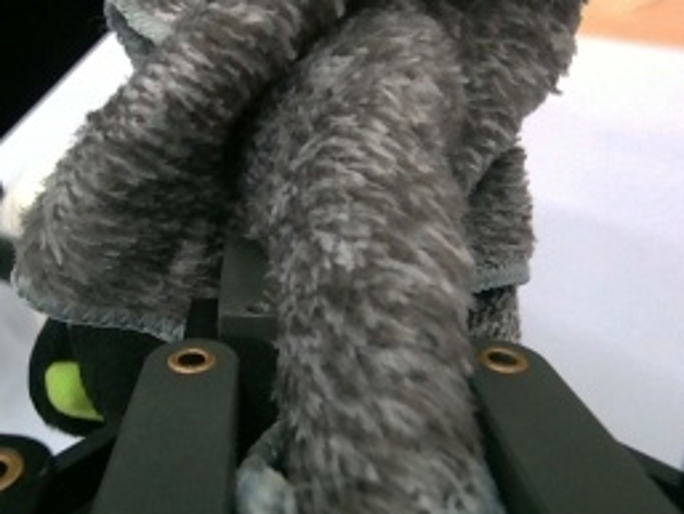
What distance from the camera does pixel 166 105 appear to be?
0.081 meters

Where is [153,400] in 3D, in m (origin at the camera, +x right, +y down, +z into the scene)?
(-0.022, 0.017, 0.066)

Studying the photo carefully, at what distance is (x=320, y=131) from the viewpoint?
8.1cm

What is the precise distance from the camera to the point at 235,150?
0.300 ft

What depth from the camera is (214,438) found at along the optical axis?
6.2 centimetres

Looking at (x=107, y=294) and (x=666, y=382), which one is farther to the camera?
(x=666, y=382)

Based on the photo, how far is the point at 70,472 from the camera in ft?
0.211

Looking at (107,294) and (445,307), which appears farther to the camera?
(107,294)

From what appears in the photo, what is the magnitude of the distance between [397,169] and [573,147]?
25.9 centimetres

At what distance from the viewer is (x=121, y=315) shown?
103 mm

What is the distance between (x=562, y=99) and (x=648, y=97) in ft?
0.127

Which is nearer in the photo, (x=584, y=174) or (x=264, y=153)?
(x=264, y=153)

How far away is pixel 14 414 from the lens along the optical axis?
1.122 ft

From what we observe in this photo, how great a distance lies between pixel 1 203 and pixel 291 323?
10.74 inches

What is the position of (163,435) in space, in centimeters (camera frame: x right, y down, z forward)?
(-1.9, 1.9, 6.1)

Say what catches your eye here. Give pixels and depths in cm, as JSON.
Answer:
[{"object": "grey towel", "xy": [342, 166], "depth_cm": 7.7}]

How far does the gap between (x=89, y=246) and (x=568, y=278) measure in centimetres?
22.9

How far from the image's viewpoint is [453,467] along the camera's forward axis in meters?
0.064
